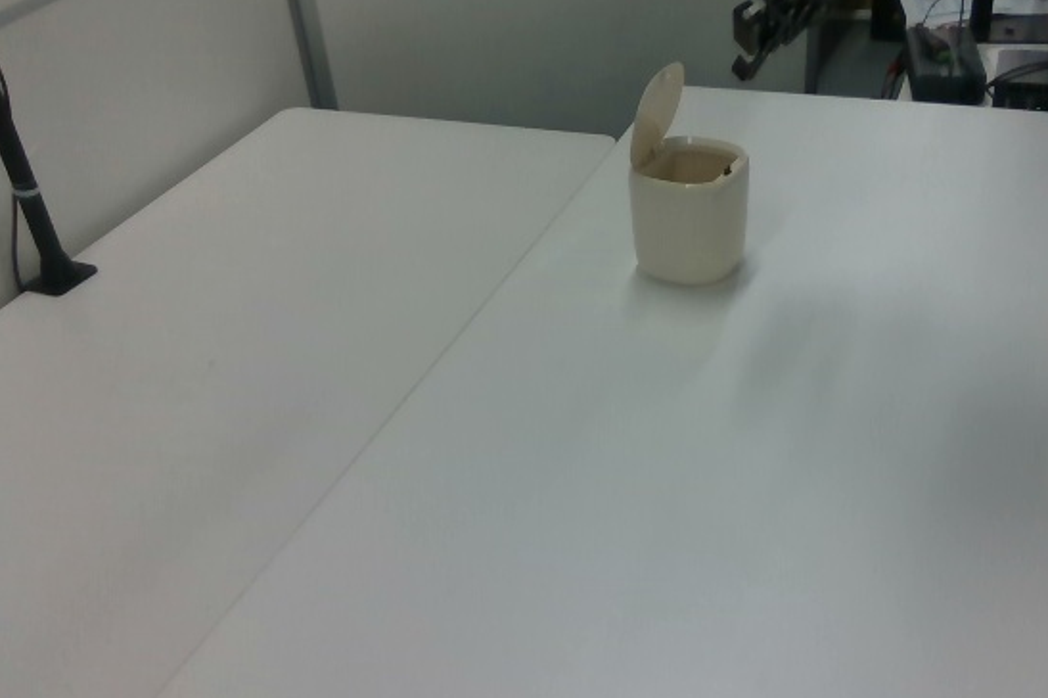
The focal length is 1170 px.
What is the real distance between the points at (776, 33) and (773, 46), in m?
0.034
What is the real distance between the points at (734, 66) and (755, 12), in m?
0.093
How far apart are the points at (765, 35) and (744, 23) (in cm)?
4.8
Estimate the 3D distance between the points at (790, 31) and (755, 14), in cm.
6.8
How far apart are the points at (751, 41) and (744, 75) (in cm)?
6.8
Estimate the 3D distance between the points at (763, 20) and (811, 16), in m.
0.072
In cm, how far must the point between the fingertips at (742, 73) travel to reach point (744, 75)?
1.5
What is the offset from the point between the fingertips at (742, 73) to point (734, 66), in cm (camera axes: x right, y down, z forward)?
-1.0, -0.3, -1.8
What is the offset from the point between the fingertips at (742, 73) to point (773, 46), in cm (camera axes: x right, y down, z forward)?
2.7, -1.8, -3.6
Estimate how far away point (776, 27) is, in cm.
117.4
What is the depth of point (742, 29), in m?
1.168
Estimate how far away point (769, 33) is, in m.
1.184
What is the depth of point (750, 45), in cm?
117.6
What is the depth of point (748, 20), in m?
1.144
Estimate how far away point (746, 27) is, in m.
1.148
